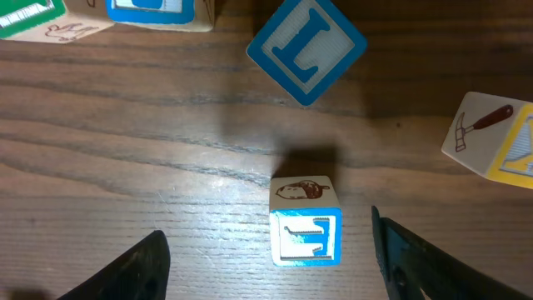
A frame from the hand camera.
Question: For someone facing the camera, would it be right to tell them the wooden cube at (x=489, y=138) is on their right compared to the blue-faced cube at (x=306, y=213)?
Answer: no

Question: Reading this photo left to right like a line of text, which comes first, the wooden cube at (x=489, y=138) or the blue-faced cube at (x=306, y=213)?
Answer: the blue-faced cube

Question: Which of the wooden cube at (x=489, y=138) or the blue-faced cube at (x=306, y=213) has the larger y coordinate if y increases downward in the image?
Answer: the blue-faced cube

